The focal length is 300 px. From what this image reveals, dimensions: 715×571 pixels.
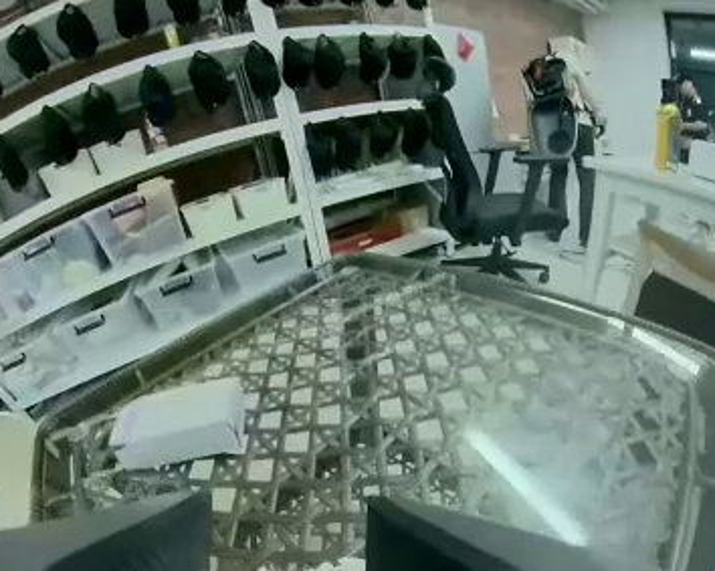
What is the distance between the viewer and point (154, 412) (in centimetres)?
21.9

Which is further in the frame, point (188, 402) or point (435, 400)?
point (435, 400)

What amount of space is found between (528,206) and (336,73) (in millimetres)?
1055

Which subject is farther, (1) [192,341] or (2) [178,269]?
(2) [178,269]

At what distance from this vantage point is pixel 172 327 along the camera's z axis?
55.28 inches

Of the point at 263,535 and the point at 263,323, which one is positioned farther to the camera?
the point at 263,323

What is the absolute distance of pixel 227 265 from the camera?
1.421 meters

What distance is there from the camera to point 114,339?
122.3 centimetres

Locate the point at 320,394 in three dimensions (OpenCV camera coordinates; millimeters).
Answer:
(-36, 111, 296)

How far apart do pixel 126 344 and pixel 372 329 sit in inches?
60.08

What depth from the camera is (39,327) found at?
3.350 ft

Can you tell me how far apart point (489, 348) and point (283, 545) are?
0.923 feet

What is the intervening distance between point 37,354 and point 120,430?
157.7cm

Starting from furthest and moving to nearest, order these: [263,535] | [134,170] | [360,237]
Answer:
[360,237] → [134,170] → [263,535]

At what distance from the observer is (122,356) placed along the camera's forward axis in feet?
4.112

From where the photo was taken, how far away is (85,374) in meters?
1.154

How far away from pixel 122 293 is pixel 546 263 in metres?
2.486

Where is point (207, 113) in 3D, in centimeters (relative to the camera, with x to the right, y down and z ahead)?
(-86.8, -110.8, 167.5)

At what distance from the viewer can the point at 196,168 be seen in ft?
5.665

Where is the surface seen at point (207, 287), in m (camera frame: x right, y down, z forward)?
(-0.738, -0.010, 1.393)

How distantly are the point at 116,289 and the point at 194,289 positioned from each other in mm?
470

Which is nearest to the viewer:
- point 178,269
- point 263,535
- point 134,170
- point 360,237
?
point 263,535

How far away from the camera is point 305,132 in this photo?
4.712 feet
